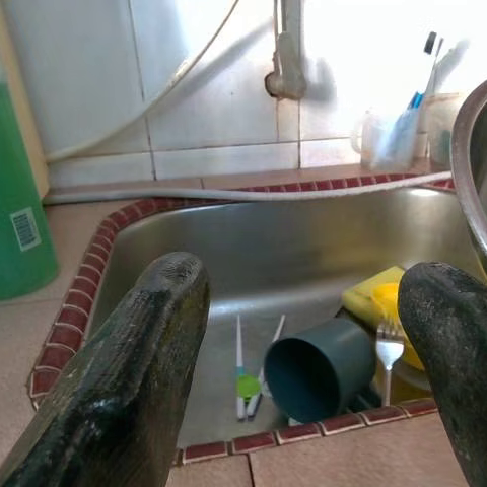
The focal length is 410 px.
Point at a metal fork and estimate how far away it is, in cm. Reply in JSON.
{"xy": [390, 342], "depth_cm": 39.2}
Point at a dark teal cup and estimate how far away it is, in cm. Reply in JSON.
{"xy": [318, 367], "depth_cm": 35.1}
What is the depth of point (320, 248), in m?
0.507
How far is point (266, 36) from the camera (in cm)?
48.0
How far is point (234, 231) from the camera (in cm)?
47.2
